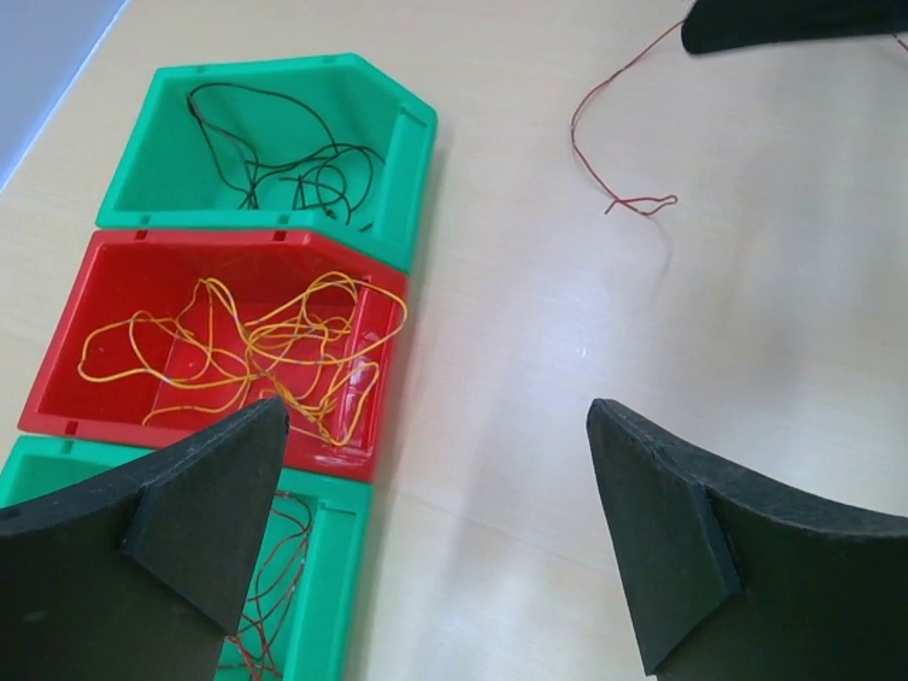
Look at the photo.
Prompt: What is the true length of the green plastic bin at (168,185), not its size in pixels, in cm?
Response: 18.5 centimetres.

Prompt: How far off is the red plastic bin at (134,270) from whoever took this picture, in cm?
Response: 33.2 centimetres.

